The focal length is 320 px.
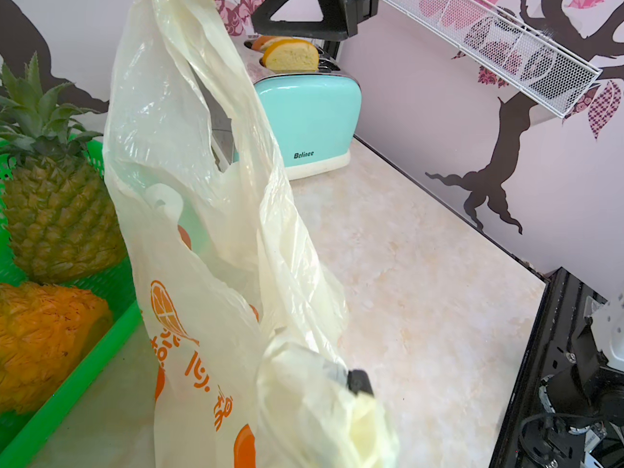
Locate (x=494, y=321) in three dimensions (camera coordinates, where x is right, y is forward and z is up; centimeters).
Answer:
(31.5, 53.7, -13.9)

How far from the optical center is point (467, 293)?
56.2 cm

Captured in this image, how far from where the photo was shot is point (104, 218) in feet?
1.242

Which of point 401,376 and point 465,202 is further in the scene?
point 465,202

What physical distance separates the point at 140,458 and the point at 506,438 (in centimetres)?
42.3

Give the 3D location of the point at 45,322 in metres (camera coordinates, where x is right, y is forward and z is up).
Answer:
(-0.215, 0.291, -0.066)

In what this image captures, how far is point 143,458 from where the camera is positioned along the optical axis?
333mm

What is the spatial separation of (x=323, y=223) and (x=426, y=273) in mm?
203

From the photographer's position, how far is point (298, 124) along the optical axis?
1.782ft

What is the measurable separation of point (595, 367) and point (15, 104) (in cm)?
68.1

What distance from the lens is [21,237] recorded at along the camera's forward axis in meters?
0.350

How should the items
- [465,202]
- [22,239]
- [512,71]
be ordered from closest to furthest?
[22,239], [512,71], [465,202]

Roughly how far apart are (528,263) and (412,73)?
497 mm

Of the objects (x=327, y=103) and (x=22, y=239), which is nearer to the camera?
(x=22, y=239)

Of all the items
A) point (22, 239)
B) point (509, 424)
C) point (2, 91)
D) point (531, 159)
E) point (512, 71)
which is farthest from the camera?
point (531, 159)

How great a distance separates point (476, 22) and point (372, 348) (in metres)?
0.595

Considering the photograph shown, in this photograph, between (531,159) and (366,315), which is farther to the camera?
(531,159)

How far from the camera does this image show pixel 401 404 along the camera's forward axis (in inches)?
16.34

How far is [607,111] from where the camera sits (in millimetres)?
506

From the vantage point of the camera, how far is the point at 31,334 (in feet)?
0.928

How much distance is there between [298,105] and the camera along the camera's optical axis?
51.8 cm

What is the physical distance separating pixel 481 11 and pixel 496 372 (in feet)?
1.973

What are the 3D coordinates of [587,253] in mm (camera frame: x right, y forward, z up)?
(575, 624, -39)
